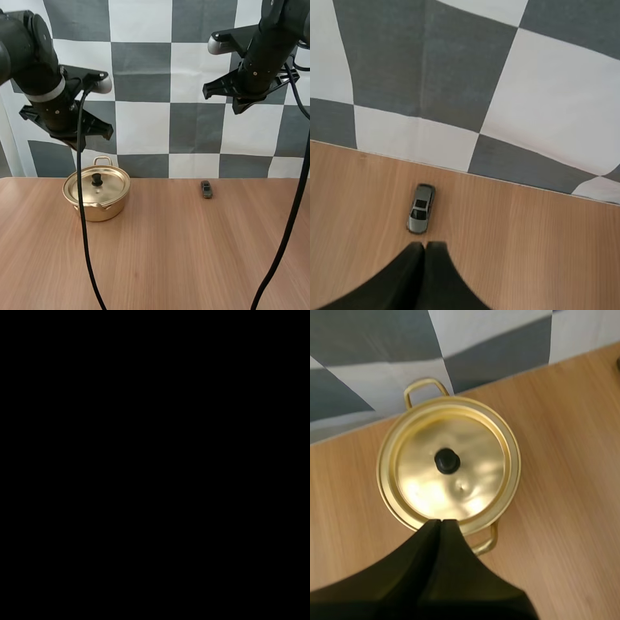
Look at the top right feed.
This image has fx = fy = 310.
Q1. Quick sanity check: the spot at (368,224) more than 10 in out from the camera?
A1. yes

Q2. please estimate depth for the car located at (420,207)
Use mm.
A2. 393

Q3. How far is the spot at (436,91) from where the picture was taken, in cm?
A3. 33.4

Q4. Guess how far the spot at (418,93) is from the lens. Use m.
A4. 0.343

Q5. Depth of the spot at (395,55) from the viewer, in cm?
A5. 30.2

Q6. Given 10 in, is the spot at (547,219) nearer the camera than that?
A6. no

